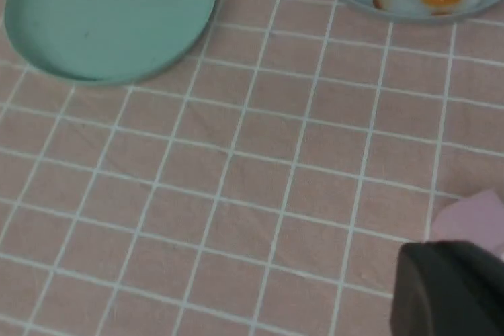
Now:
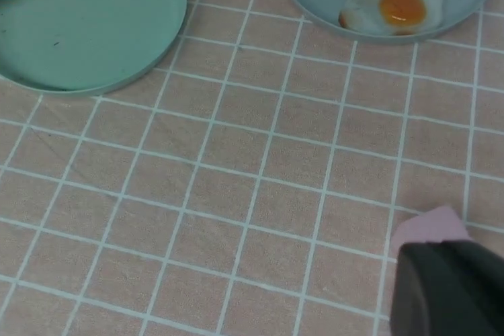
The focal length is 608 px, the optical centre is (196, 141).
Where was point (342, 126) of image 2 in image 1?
[378, 110]
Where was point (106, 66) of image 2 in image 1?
[137, 55]
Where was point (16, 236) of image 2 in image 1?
[53, 225]
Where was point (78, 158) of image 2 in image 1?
[112, 147]
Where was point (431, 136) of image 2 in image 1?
[471, 119]
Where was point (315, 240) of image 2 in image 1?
[353, 227]
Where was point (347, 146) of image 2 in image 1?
[385, 130]
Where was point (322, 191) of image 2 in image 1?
[359, 177]
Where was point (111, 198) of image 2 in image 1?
[146, 187]
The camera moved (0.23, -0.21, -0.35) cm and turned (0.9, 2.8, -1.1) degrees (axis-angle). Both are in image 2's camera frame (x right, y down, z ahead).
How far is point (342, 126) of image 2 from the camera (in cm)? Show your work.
In image 1: (378, 110)
Lens distortion: small
With the camera's turn undone = (378, 110) rotated by (-0.9, -2.8, 1.1) degrees = (346, 123)
Shift in x = 346 − 342 = 4 px, too small to triangulate
Depth ≈ 47.3 cm
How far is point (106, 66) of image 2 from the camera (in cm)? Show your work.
In image 1: (137, 55)
Lens distortion: small
With the camera's turn undone = (137, 55) rotated by (-0.9, -2.8, 1.1) degrees = (109, 63)
Shift in x = 109 − 106 = 3 px, too small to triangulate
Depth ≈ 52.0 cm
